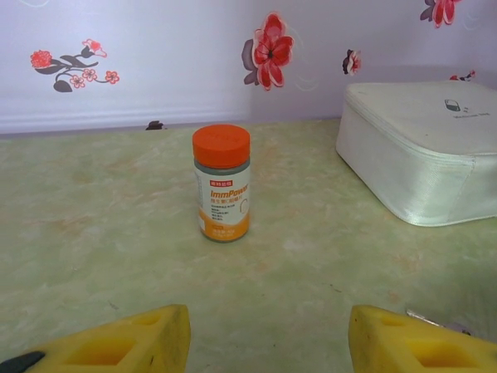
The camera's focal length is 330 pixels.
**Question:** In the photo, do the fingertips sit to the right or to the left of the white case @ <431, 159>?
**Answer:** left

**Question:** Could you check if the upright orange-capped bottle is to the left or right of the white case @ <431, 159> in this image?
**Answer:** left

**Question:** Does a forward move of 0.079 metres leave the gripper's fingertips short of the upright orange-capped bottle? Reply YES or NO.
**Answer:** YES.

